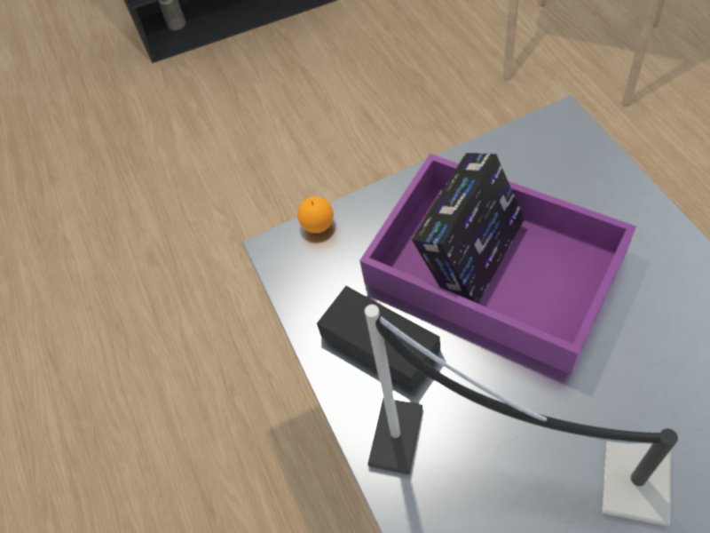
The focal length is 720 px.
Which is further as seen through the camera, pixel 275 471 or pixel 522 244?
pixel 275 471

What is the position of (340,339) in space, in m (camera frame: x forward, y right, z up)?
(1.183, -0.024, -0.120)

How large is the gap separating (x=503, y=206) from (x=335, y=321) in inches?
13.54

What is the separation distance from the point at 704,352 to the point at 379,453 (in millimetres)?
536

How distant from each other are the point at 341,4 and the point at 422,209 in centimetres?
157.2

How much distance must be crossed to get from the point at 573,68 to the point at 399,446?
5.503 feet

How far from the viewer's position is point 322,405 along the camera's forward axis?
1.17 metres

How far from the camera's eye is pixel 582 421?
1.10 meters

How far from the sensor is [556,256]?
4.142 ft

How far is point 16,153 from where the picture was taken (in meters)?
2.44

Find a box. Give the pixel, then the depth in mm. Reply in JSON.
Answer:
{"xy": [469, 226], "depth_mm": 1154}

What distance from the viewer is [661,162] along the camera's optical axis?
2.11m

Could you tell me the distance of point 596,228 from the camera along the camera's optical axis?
1.23 m

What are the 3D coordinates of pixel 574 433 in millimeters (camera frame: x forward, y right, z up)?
(939, 285, -216)

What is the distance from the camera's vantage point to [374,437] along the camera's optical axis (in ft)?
3.65

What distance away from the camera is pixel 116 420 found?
186.6cm

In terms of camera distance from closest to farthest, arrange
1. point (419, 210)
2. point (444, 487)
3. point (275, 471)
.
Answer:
point (444, 487) < point (419, 210) < point (275, 471)
